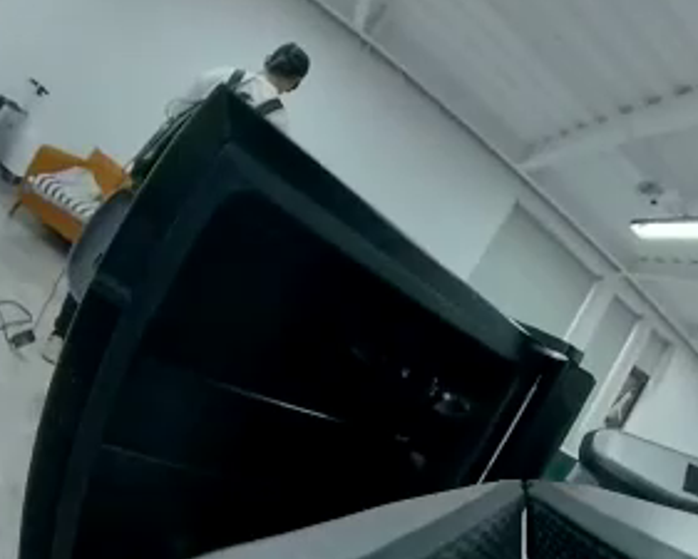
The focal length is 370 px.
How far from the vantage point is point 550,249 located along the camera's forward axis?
3.500 m

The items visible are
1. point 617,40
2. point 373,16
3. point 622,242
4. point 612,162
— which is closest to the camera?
point 617,40

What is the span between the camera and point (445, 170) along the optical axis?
3244mm

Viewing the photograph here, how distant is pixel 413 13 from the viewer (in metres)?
2.591

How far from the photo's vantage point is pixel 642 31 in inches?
52.83

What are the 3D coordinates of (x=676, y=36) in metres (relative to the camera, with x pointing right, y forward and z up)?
(1.449, 1.192, 1.290)

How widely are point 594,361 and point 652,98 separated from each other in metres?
3.186

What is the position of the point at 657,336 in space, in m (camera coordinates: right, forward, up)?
(3.853, 3.672, -0.740)

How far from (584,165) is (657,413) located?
11.553ft

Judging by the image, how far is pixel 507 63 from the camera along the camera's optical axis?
2363 millimetres

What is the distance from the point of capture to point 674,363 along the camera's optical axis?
351.4 cm

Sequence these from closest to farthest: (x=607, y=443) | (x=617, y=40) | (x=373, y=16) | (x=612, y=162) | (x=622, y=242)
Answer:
(x=607, y=443)
(x=617, y=40)
(x=612, y=162)
(x=373, y=16)
(x=622, y=242)

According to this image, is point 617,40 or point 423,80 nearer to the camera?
point 617,40

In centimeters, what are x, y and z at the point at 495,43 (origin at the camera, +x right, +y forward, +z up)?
(87.5, 227.7, 167.8)

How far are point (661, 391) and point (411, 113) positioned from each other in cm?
450.5

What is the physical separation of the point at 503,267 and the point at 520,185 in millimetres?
838

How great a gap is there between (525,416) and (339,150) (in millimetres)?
3035

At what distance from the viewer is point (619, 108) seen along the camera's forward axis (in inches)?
74.59

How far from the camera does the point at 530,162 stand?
2982 mm

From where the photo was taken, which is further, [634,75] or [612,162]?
[612,162]

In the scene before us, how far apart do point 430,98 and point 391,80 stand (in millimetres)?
373

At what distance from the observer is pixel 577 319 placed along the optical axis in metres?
3.642

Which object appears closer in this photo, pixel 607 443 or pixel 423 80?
pixel 607 443
